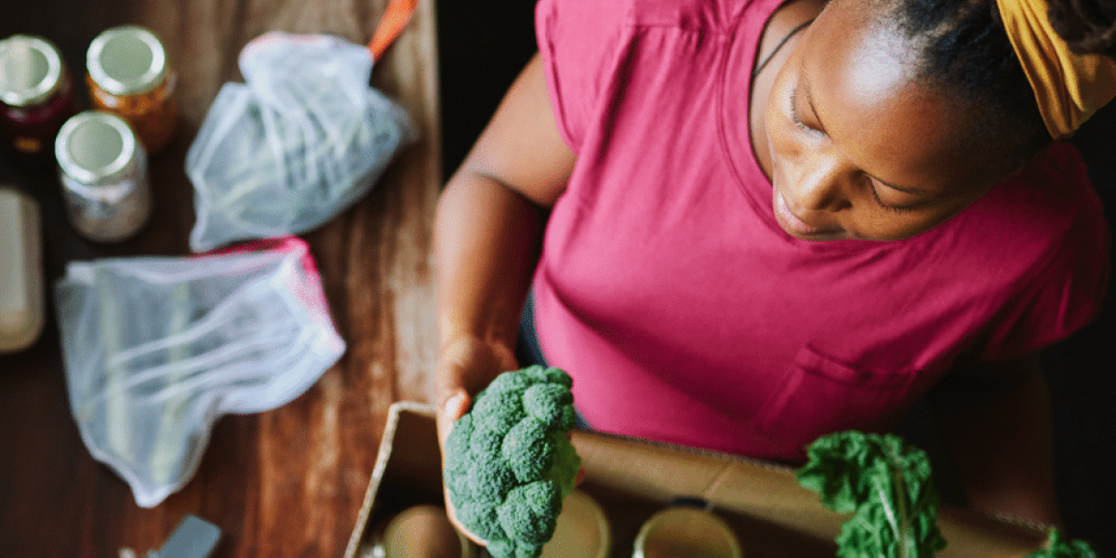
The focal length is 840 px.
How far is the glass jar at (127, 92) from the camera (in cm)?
103.2
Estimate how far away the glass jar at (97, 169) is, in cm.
98.5
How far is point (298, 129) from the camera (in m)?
1.141
